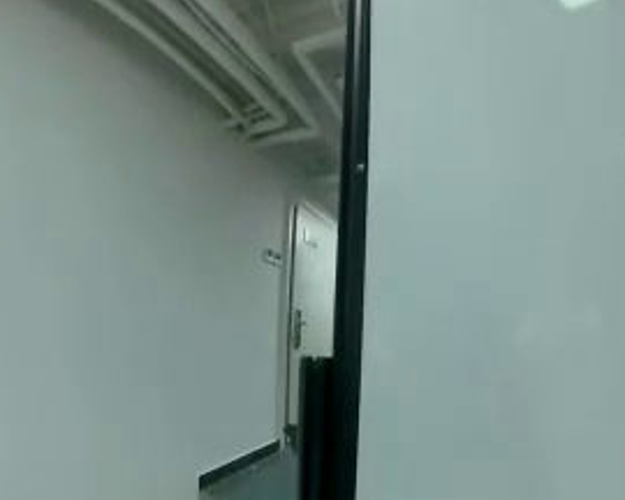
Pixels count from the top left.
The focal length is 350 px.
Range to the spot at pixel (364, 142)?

Roughly 0.220 m

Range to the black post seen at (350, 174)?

Roughly 0.216 m

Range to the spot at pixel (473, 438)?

Roughly 0.138 m

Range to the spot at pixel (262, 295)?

Roughly 2.373 m

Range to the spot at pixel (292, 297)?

Roughly 2.707 m

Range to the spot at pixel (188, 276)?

Roughly 1.826 m

